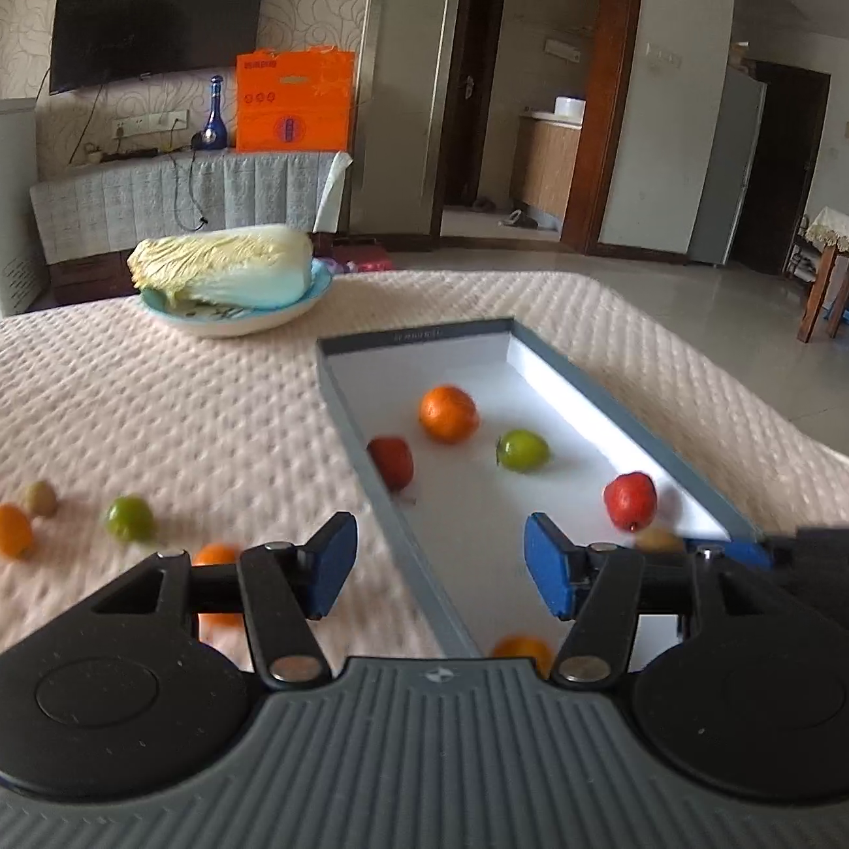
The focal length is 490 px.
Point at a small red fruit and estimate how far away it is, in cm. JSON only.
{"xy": [392, 462], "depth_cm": 27.0}
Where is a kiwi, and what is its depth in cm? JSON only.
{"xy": [42, 498], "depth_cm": 21.4}
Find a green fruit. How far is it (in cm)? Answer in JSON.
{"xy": [130, 518], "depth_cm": 21.5}
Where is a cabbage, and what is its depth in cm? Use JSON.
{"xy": [228, 268], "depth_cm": 41.8}
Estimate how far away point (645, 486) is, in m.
0.260
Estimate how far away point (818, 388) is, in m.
1.747
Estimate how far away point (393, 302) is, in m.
0.521
